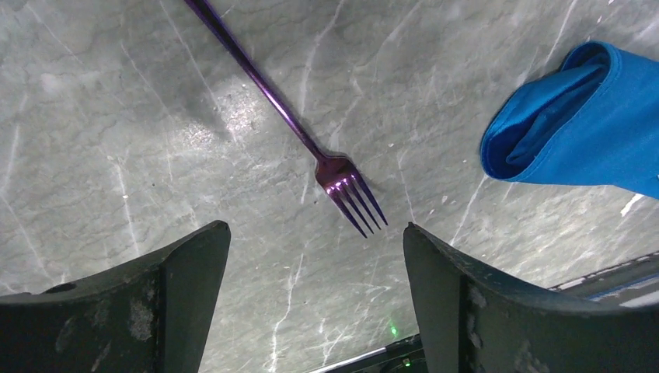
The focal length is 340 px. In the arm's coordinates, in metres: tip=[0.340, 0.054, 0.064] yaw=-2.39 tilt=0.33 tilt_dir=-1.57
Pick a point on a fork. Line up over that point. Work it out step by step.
Fork: at (339, 179)
Spot straight below the gripper: (296, 161)
Gap right in the image ≈ 0.025 m
Gap up in the image ≈ -0.014 m
Image right, in the arm's axes = (cos(yaw), sin(yaw)) = (cos(-2.39), sin(-2.39)) = (-0.731, -0.683)
Image up, in the arm's axes = (-sin(yaw), cos(yaw)) = (0.683, -0.731)
Move = gap right · image right + gap up · image up = 0.025 · (-0.731, -0.683) + (-0.014) · (0.683, -0.731) = (-0.028, -0.007) m
Goal = tip + move = (0.340, 0.054) + (-0.028, -0.007) = (0.312, 0.047) m
Distance to move = √((-0.028)² + (-0.007)²) = 0.029 m
Already lined up (within 0.02 m)? 0.029 ≥ 0.02, so no
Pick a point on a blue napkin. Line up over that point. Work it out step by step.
Blue napkin: at (573, 131)
Spot straight below the gripper: (296, 161)
Gap right in the image ≈ 0.154 m
Gap up in the image ≈ 0.017 m
Image right, in the arm's axes = (cos(yaw), sin(yaw)) = (cos(-2.39), sin(-2.39)) = (-0.731, -0.683)
Image up, in the arm's axes = (-sin(yaw), cos(yaw)) = (0.683, -0.731)
Move = gap right · image right + gap up · image up = 0.154 · (-0.731, -0.683) + 0.017 · (0.683, -0.731) = (-0.101, -0.118) m
Goal = tip + move = (0.340, 0.054) + (-0.101, -0.118) = (0.239, -0.064) m
Distance to move = √((-0.101)² + (-0.118)²) = 0.155 m
Already lined up (within 0.02 m)? 0.155 ≥ 0.02, so no
